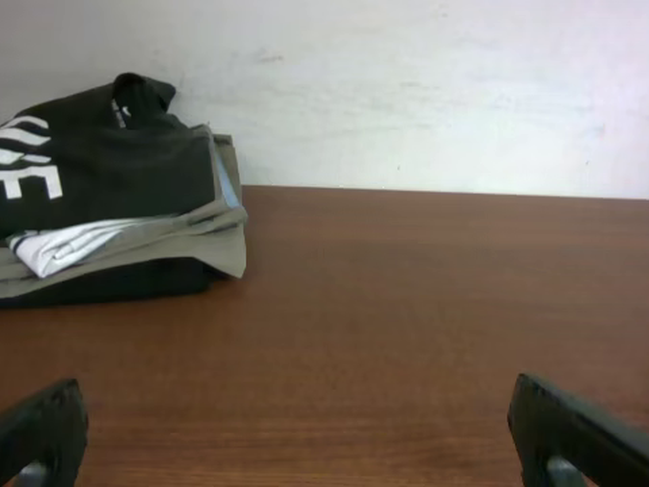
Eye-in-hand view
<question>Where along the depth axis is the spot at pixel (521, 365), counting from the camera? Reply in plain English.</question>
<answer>Its depth is about 0.352 metres.</answer>
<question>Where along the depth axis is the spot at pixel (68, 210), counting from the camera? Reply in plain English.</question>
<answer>Its depth is about 0.376 metres.</answer>
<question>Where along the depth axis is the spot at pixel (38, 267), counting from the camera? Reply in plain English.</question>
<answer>Its depth is about 0.351 metres.</answer>
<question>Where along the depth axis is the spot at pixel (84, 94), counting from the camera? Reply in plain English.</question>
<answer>Its depth is about 0.512 metres.</answer>
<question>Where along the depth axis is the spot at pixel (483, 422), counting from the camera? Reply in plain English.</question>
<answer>Its depth is about 0.302 metres.</answer>
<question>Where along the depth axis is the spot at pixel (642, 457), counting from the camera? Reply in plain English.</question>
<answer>Its depth is about 0.063 metres.</answer>
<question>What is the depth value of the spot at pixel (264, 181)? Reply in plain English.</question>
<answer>That's 0.626 metres.</answer>
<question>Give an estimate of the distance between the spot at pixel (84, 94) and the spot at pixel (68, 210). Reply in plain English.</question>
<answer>Close to 0.213 metres.</answer>
